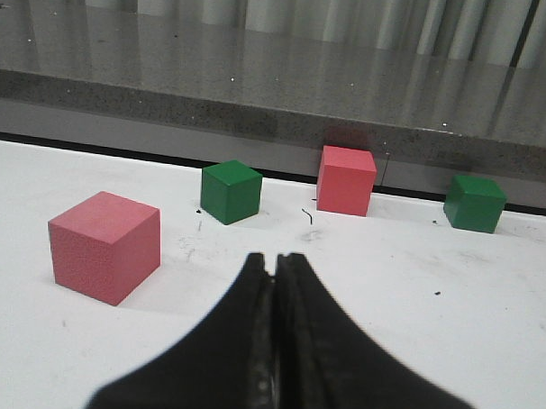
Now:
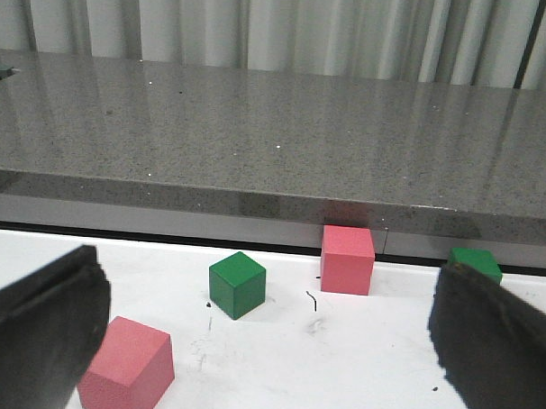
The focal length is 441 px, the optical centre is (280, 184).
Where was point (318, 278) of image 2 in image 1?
[314, 200]
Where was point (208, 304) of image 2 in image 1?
[198, 211]
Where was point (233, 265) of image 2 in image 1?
[228, 168]
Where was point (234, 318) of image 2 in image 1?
[226, 223]
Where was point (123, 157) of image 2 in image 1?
[114, 70]
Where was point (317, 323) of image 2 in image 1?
[313, 234]
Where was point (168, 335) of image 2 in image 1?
[158, 209]
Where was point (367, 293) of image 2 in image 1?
[364, 214]
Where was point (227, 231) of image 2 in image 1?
[220, 151]
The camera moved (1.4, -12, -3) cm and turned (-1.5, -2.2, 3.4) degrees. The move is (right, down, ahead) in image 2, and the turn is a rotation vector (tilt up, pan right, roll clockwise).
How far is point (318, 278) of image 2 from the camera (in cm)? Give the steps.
Same point in image 1: (314, 200)
Lens distortion: small
Without the rotation = (314, 200) rotated by (1.5, 2.2, -3.4) degrees = (332, 186)
Disparity in y = 186 - 278 = -92 px
Pixels from centre = 186 - 184 = 2 px
Depth = (focal length * move down - pixels from centre * move ahead) / disparity = (441 * (-12) - 2 * (-3)) / (-92) = (-5292 - (-6)) / (-92) = -5286 / (-92) = 57.5 cm
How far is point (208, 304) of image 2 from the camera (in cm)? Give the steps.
Same point in image 1: (198, 211)
Lens distortion: small
Without the rotation = (198, 211) rotated by (1.5, 2.2, -3.4) degrees = (217, 204)
Disparity in y = 204 - 304 = -100 px
Pixels from centre = 204 - 184 = 20 px
Depth = (focal length * move down - pixels from centre * move ahead) / disparity = (441 * (-12) - 20 * (-3)) / (-100) = (-5292 - (-60)) / (-100) = -5232 / (-100) = 52.3 cm
